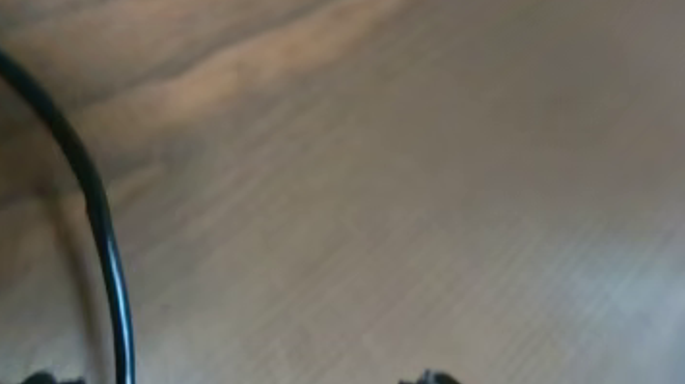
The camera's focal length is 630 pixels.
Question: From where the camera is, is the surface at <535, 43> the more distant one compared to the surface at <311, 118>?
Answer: yes

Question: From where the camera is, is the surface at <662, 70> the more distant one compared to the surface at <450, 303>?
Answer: yes

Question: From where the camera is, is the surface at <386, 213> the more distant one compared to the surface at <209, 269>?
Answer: yes

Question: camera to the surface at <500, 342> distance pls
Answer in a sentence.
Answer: Looking through the camera, the surface at <500, 342> is about 23.7 centimeters away.

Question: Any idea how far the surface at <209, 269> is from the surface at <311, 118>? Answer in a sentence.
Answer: A string stretched from the surface at <209, 269> to the surface at <311, 118> would measure 5.9 centimeters.

